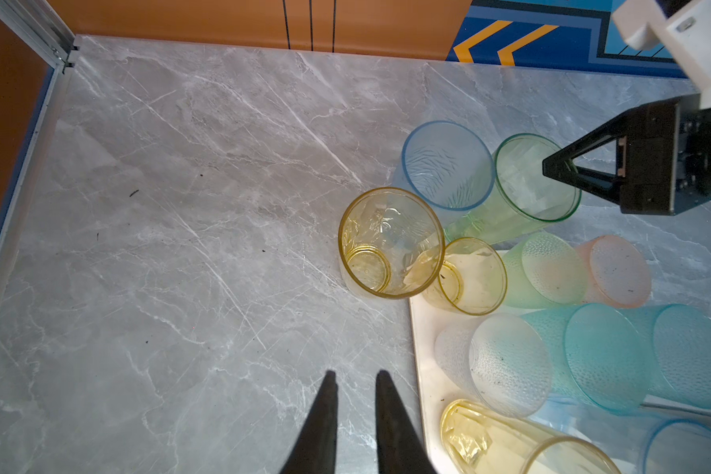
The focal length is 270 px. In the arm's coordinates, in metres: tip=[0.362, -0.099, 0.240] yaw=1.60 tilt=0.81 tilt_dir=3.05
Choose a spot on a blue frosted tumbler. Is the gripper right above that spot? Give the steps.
Blue frosted tumbler: pixel (602, 362)
Spot straight below the gripper: (329, 352)
Offset right in the image: about 0.220 m
Offset up in the image: about -0.005 m
Image right, in the arm's axes = (cos(yaw), sin(yaw)) = (cos(1.60), sin(1.60)) = (-0.029, 1.000)
Image up, in the arm's axes = (-sin(yaw), cos(yaw)) = (-1.000, -0.029)
Move = offset right * image right + offset up * image up = 0.220 * (-0.029, 1.000) + (-0.005) * (-1.000, -0.029) = (-0.001, 0.220) m
Goal = tip + move = (0.362, -0.099) + (-0.001, 0.220) = (0.361, 0.121) m
Distance to move = sqrt((-0.001)^2 + 0.220^2) = 0.220 m
Lined up (within 0.02 m)? 0.220 >= 0.02, so no
